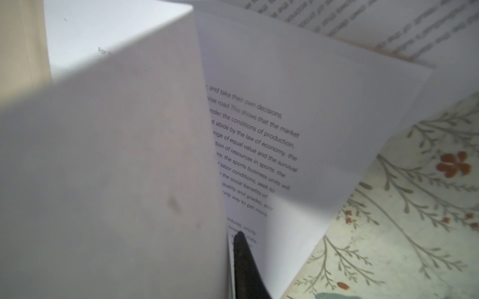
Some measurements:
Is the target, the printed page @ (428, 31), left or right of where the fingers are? From what I can see, right.
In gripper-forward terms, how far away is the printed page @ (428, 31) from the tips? 2.8 centimeters more.
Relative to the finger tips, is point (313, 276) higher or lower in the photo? Point (313, 276) is lower in the photo.
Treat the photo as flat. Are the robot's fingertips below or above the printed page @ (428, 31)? In the photo, the robot's fingertips are below the printed page @ (428, 31).
